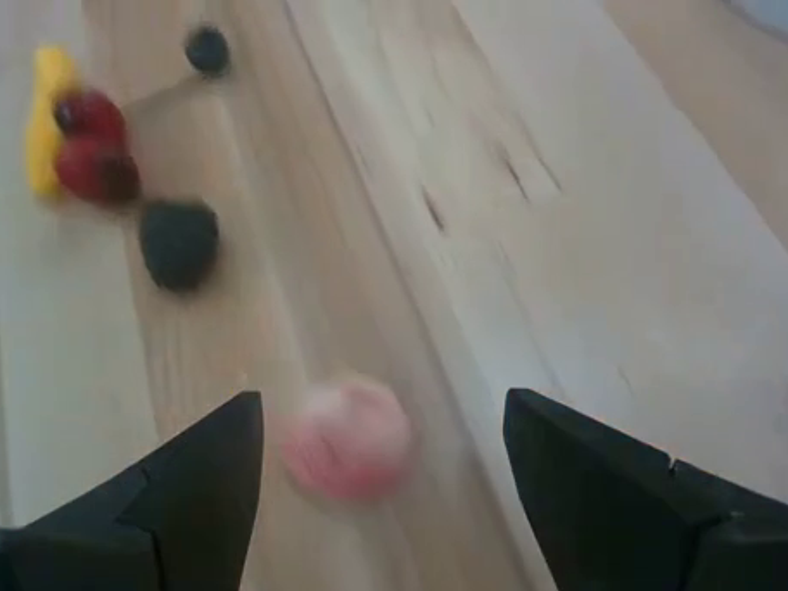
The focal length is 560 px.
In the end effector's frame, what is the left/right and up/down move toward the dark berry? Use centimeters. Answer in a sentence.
Slide 5.3cm to the left and 2.0cm up.
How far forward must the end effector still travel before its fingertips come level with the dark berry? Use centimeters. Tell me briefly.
Around 5.8cm to go.
